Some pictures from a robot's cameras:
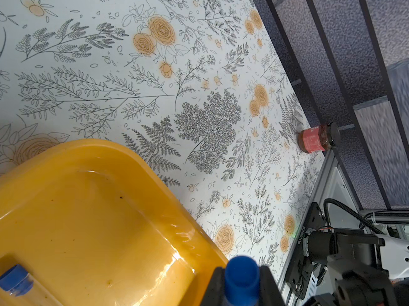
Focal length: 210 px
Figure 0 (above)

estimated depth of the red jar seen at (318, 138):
44.3 cm
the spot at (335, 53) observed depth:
46.7 cm
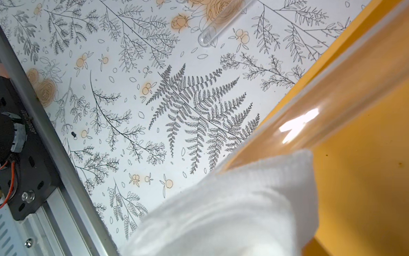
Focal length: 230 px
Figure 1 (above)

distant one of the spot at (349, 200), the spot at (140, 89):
The spot at (140, 89)
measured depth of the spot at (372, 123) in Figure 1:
16.9 cm
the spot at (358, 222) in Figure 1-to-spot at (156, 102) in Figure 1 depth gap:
11.9 cm
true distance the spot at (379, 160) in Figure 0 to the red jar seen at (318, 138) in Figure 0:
26.7 cm
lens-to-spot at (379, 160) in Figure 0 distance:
53.7 cm
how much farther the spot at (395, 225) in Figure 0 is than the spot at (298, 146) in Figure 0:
9.9 cm
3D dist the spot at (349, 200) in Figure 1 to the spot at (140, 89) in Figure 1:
24.3 cm
